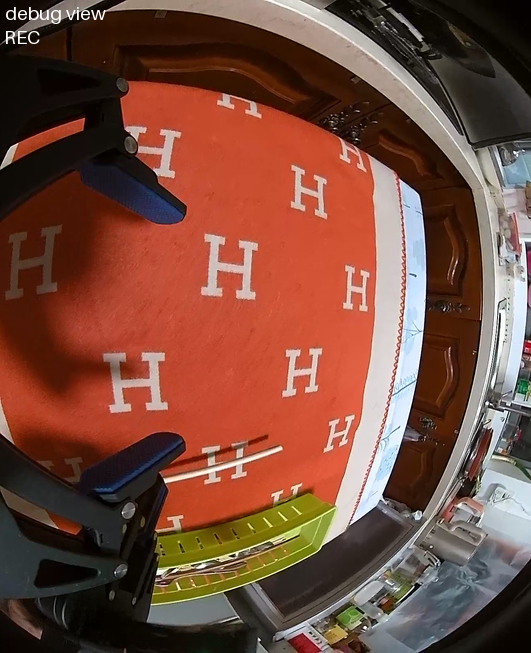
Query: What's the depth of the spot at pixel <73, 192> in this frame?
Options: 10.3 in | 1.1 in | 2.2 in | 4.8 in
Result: 4.8 in
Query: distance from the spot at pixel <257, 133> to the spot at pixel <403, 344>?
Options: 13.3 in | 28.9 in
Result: 13.3 in
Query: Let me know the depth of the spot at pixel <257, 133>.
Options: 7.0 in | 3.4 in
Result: 7.0 in
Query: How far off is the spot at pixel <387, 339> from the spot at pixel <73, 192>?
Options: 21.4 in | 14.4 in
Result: 14.4 in
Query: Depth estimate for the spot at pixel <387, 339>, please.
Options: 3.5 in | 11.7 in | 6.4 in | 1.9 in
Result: 11.7 in
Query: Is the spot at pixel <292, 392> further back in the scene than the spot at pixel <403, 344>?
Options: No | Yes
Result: No
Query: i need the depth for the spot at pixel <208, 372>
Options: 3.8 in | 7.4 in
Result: 7.4 in
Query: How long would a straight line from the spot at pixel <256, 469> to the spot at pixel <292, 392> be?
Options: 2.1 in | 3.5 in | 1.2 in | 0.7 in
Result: 3.5 in
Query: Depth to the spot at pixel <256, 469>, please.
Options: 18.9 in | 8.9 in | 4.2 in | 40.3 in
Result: 8.9 in
